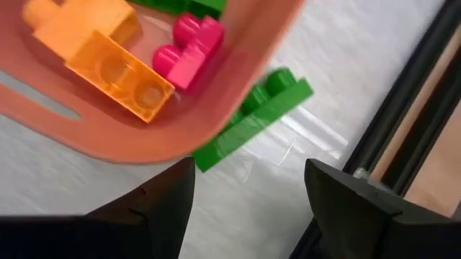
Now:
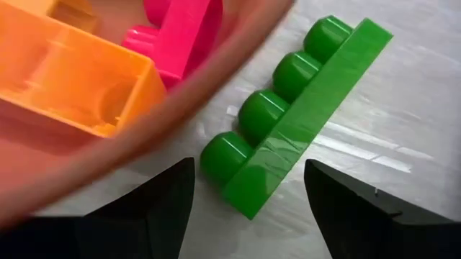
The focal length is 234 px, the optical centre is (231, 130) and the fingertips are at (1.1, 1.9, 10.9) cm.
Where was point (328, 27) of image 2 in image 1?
[282, 75]
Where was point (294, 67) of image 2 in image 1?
[253, 95]
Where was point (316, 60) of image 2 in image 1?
[268, 93]
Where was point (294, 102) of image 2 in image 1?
[247, 115]
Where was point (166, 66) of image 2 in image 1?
[180, 79]
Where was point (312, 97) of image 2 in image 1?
[261, 114]
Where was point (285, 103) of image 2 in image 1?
[242, 115]
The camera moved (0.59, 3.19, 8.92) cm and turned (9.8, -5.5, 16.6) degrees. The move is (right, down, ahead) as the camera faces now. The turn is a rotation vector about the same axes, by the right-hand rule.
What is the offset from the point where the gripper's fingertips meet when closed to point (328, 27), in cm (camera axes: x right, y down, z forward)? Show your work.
Same point in image 1: (282, 75)
Lens distortion: small
Without the rotation = (282, 75) rotated by (-9.8, 5.5, -16.6) degrees = (292, 99)
Parallax in y = 99 − 27 = 72 px
Pixels from centre = 99 − 130 = -31 px
Depth = (focal length × move down − pixels from centre × move ahead) ÷ parallax = (234 × 3.19 − (-31) × 8.92) ÷ 72 = (746.46 − (-276.52)) ÷ 72 = 1022.98 ÷ 72 = 14.2 cm
Right of the camera = (x − centre x) × depth ÷ focal length = (328 − 231) × 14.2 ÷ 234 = 5.9 cm
Down from the camera = (y − centre y) × depth ÷ focal length = (27 − 130) × 14.2 ÷ 234 = -6.3 cm
Offset = (right, down, depth) − fingertips = (5.9, -6.3, 14.2) − (1.1, 1.9, 10.9) = (4.8, -8.2, 3.3) cm
Between the fingers? no
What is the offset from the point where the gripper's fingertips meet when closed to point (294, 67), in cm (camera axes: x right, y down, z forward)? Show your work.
Same point in image 1: (253, 95)
Lens distortion: small
Without the rotation = (253, 95) rotated by (-9.8, 5.5, -16.6) degrees = (270, 127)
Parallax in y = 127 − 67 = 60 px
Pixels from centre = 127 − 130 = -3 px
Depth = (focal length × move down − pixels from centre × move ahead) ÷ parallax = (234 × 3.19 − (-3) × 8.92) ÷ 60 = (746.46 − (-26.76)) ÷ 60 = 773.22 ÷ 60 = 12.9 cm
Right of the camera = (x − centre x) × depth ÷ focal length = (294 − 231) × 12.9 ÷ 234 = 3.5 cm
Down from the camera = (y − centre y) × depth ÷ focal length = (67 − 130) × 12.9 ÷ 234 = -3.5 cm
Offset = (right, down, depth) − fingertips = (3.5, -3.5, 12.9) − (1.1, 1.9, 10.9) = (2.4, -5.4, 2.0) cm
Between the fingers? no
